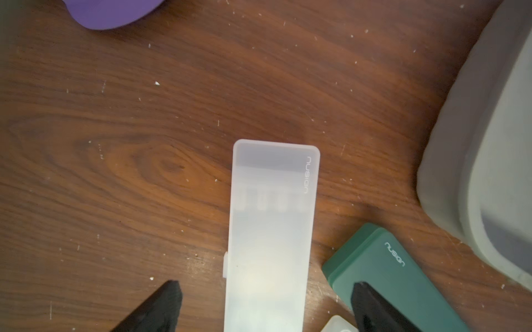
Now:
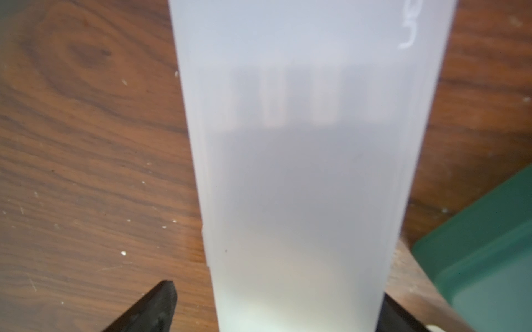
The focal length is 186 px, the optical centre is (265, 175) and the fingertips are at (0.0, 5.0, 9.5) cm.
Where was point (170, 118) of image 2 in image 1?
[208, 199]
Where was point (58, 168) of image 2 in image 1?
[124, 220]
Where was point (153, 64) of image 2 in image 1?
[205, 175]
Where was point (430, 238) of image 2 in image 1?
[327, 262]
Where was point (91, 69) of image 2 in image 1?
[170, 172]
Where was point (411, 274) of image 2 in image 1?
[322, 282]
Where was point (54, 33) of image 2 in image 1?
[155, 155]
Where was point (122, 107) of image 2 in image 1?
[181, 191]
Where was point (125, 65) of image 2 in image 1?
[190, 173]
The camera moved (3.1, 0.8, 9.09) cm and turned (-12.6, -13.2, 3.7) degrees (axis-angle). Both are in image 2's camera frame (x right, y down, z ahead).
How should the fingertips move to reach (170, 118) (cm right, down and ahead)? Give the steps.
Match in image 1: (208, 199)
Lens distortion: small
Corrected for the turn = (208, 199) rotated by (12.6, 13.2, -3.7) degrees = (253, 160)
Parallax in x = 253 - 170 = 83 px
Pixels from centre = 253 - 265 = -12 px
Depth = (focal length × move right - pixels from centre × move ahead) / parallax = (186 × 3.1 - (-12) × 9.09) / 83 = (576.6 - (-109.08)) / 83 = 685.68 / 83 = 8.3 cm
Right of the camera = (x - centre x) × depth / focal length = (170 - 265) × 8.3 / 186 = -4.2 cm
Down from the camera = (y - centre y) × depth / focal length = (118 - 175) × 8.3 / 186 = -2.5 cm
From the fingertips = (right, down, depth) - fingertips = (-4.2, -2.5, 8.3) - (0.0, 5.0, 9.5) = (-4.2, -7.5, -1.2) cm
Would closing now pinch that exact spot? no
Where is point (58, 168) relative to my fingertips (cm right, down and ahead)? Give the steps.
Match in image 1: (124, 220)
Lens distortion: small
Corrected for the turn = (124, 220) rotated by (12.6, 13.2, -3.7) degrees = (187, 182)
Parallax in x = 187 - 58 = 129 px
Pixels from centre = 187 - 265 = -78 px
Depth = (focal length × move right - pixels from centre × move ahead) / parallax = (186 × 3.1 - (-78) × 9.09) / 129 = (576.6 - (-709.02)) / 129 = 1285.62 / 129 = 10.0 cm
Right of the camera = (x - centre x) × depth / focal length = (58 - 265) × 10.0 / 186 = -11.1 cm
Down from the camera = (y - centre y) × depth / focal length = (168 - 175) × 10.0 / 186 = -0.4 cm
From the fingertips = (right, down, depth) - fingertips = (-11.1, -0.4, 10.0) - (0.0, 5.0, 9.5) = (-11.1, -5.4, 0.5) cm
Would closing now pinch that exact spot? no
